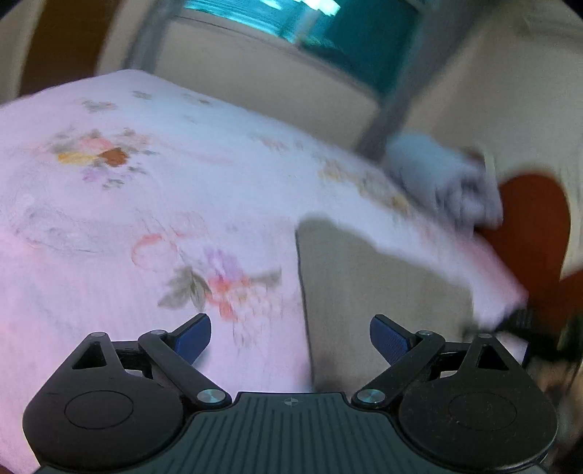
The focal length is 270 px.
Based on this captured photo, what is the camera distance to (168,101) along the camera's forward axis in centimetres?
70.7

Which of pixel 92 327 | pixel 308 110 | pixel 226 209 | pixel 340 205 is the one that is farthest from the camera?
pixel 308 110

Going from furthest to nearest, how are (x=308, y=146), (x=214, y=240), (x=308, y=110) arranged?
(x=308, y=110)
(x=308, y=146)
(x=214, y=240)

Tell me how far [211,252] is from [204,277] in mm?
39

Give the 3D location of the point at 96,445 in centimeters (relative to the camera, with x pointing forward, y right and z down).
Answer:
(3.5, -4.1, 4.1)

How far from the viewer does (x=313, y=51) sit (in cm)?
142.6

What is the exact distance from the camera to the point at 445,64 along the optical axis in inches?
53.52

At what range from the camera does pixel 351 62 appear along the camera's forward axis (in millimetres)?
1496

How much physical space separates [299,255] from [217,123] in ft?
1.865

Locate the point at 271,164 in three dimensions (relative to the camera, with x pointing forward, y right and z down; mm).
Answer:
(579, -42, -189)

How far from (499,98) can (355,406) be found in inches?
78.62

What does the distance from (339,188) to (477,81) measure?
1.760 metres

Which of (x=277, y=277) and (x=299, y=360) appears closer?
(x=299, y=360)

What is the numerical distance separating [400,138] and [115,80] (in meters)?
1.366

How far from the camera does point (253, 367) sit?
0.186 m

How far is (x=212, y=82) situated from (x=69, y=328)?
5.439 ft

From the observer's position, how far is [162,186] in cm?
32.9

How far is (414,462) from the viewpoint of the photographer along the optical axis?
3.8 cm

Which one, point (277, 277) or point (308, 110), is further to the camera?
point (308, 110)

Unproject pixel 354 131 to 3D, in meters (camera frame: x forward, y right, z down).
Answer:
(1.720, 0.439, -0.822)

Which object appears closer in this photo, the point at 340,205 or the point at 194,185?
the point at 194,185

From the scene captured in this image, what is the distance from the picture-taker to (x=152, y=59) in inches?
45.29

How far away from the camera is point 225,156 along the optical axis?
50.6 centimetres
